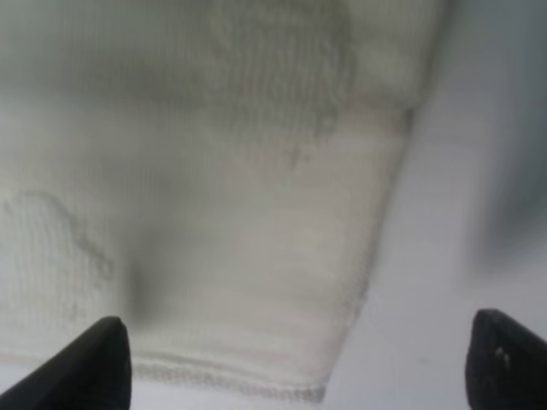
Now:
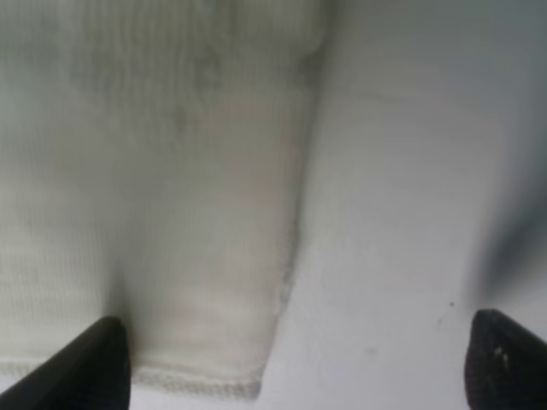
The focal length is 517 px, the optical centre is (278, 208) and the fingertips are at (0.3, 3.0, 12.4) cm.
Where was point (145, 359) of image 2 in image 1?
[225, 364]
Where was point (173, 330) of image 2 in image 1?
[247, 342]
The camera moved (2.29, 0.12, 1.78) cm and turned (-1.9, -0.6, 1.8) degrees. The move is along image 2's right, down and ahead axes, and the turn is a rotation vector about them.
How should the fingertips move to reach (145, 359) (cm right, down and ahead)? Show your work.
Match in image 1: (225, 364)
Lens distortion: small
Without the rotation = (225, 364) rotated by (1.9, 0.6, -1.8) degrees = (236, 347)
Shift in x = 236 - 145 = 91 px
Pixels from centre = 236 - 278 = -42 px
Depth = (focal length × move right - pixels from centre × move ahead) / shift = (517 × 2.29 - (-42) × 1.78) / 91 = (1183.93 - (-74.76)) / 91 = 1258.69 / 91 = 13.8 cm
Right of the camera = (x - centre x) × depth / focal length = (145 - 278) × 13.8 / 517 = -3.6 cm
Down from the camera = (y - centre y) × depth / focal length = (359 - 208) × 13.8 / 517 = 4.0 cm
From the fingertips = (right, down, depth) - fingertips = (-3.6, 4.0, 13.8) - (0.3, 3.0, 12.4) = (-3.9, 1.0, 1.4) cm
If I closed now, would that point be between the fingertips? maybe
